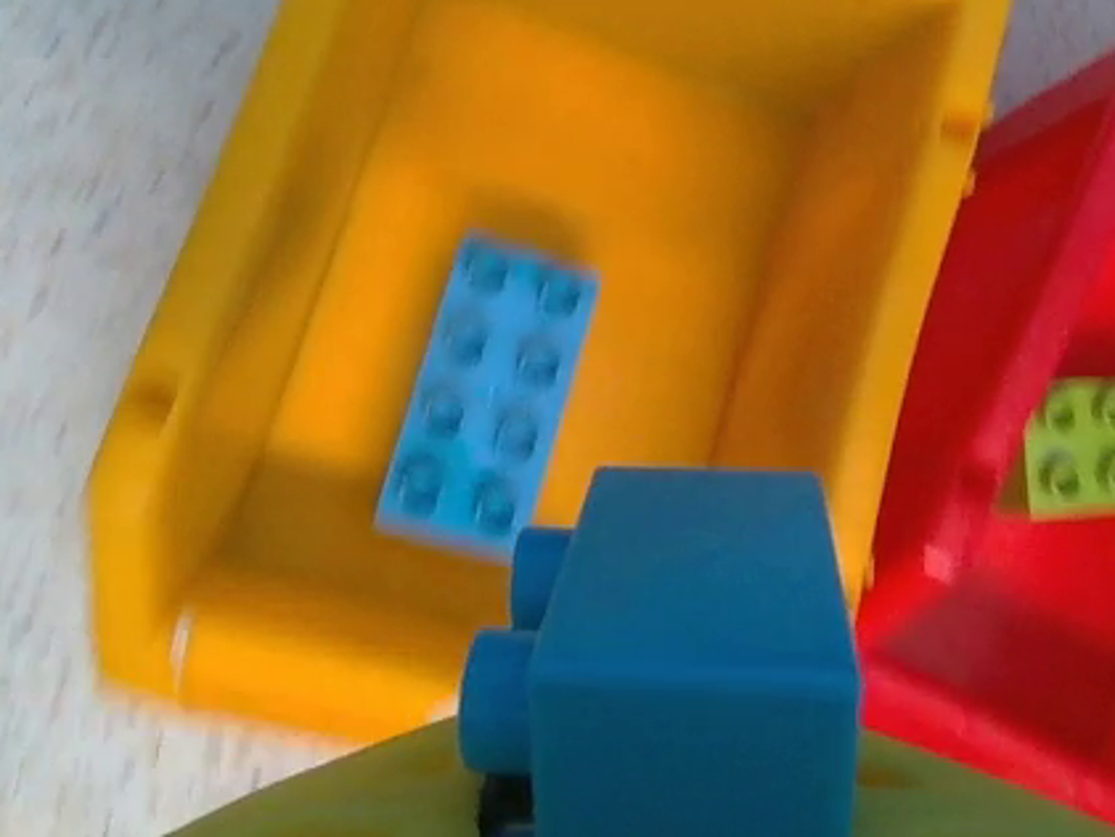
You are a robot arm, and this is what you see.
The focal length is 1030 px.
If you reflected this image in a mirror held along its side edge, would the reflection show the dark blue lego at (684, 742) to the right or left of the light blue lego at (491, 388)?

Left.

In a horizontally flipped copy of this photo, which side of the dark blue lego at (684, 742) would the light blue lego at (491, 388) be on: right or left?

Right.

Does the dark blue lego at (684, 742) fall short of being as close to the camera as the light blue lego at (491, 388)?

No.

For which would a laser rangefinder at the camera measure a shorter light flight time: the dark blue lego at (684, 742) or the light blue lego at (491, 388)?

The dark blue lego.

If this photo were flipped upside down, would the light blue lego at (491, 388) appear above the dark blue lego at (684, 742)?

No.

